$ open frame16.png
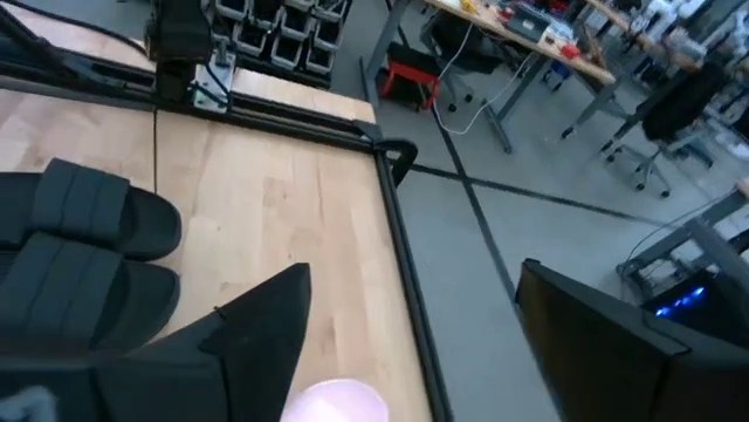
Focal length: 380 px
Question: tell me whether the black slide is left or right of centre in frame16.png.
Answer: left

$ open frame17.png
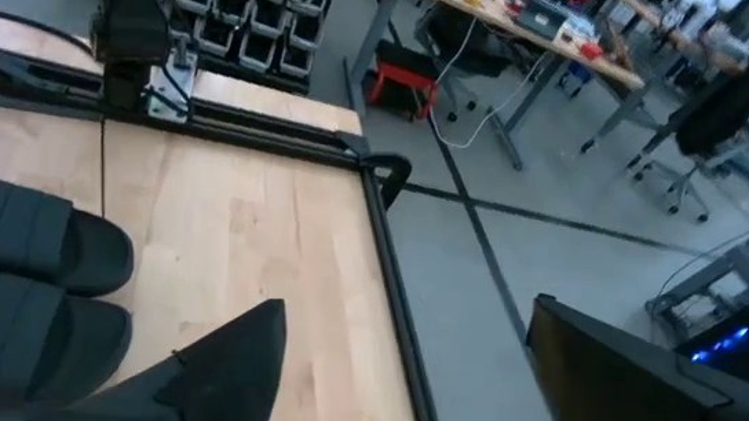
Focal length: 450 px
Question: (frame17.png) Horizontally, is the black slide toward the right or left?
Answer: left

